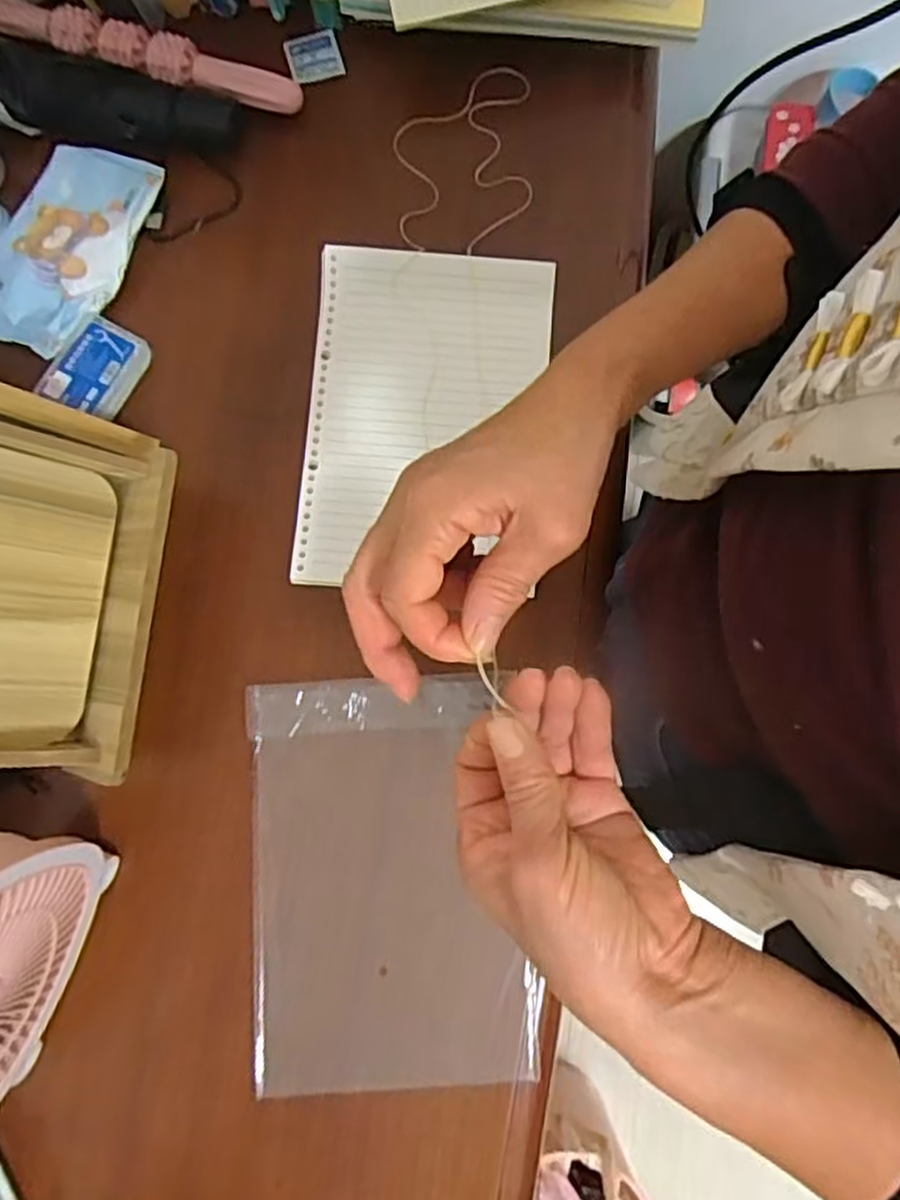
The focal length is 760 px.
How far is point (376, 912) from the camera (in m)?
0.51
